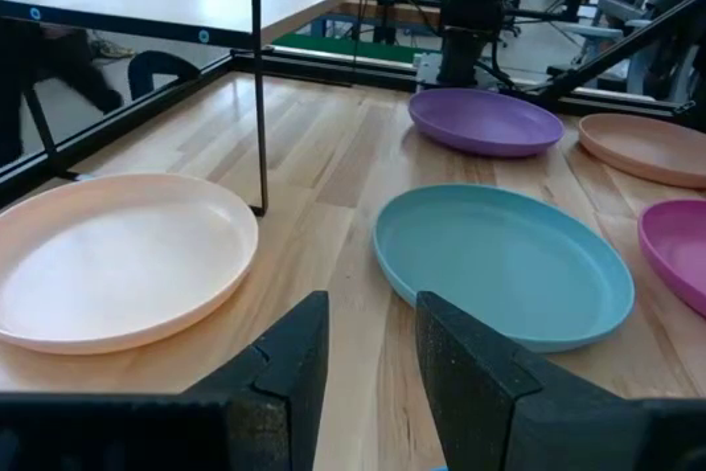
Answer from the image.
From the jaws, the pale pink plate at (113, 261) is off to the left as seen in the photo.
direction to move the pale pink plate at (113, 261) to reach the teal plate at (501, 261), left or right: right
